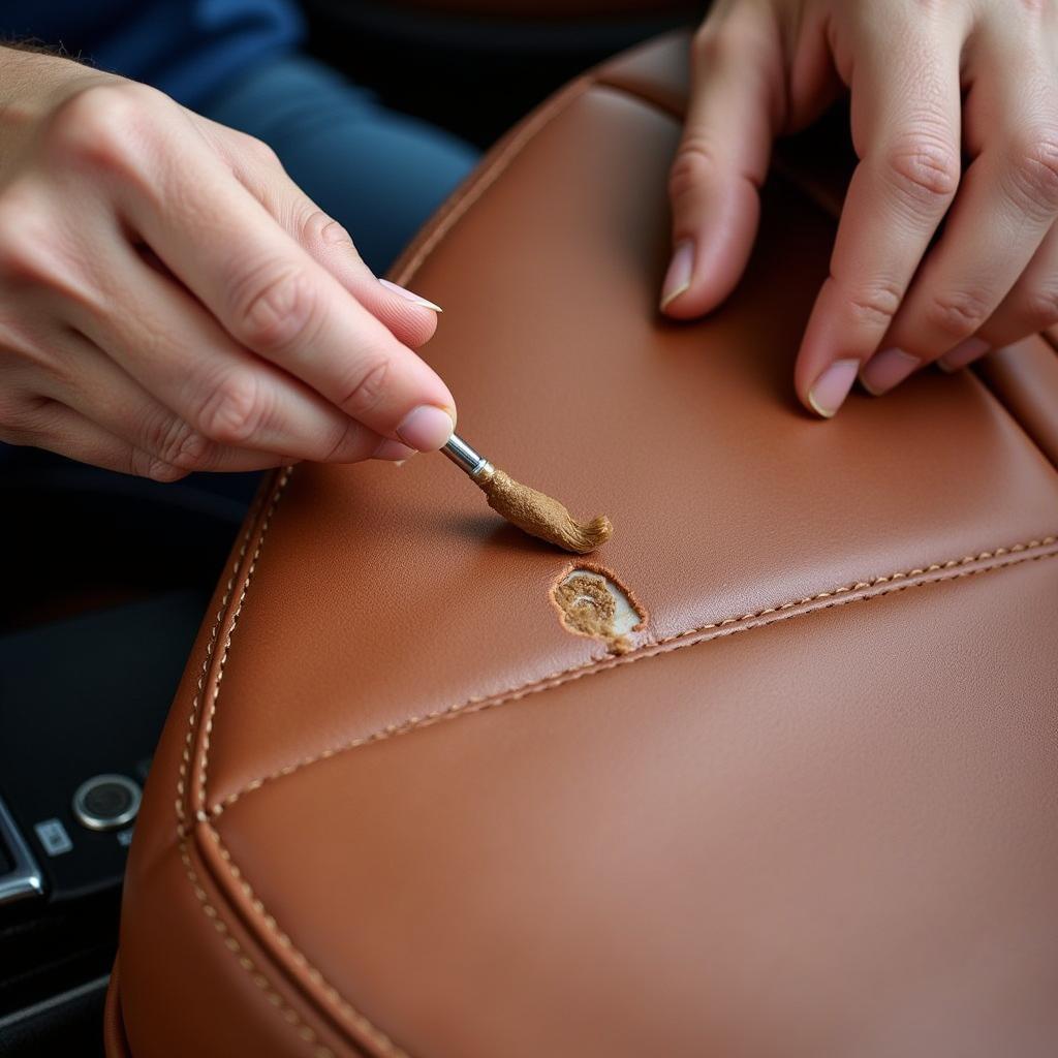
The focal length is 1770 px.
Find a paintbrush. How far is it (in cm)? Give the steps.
Pixel: (528, 503)
Edge pixels: (441, 448), (600, 546)
Apparent size = √((600 − 441)² + (546 − 448)²) = 187 px
True size ≈ 3.7 cm
Depth = focal length × true size ÷ apparent size = 1770 × 3.7 ÷ 187 = 35.0 cm
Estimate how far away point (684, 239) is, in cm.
40.8
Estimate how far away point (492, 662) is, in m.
0.336
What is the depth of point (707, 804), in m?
0.321
